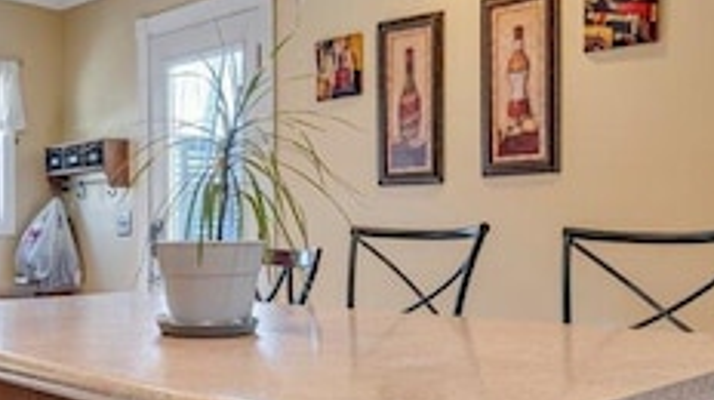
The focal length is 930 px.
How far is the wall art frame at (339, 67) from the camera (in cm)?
367.2
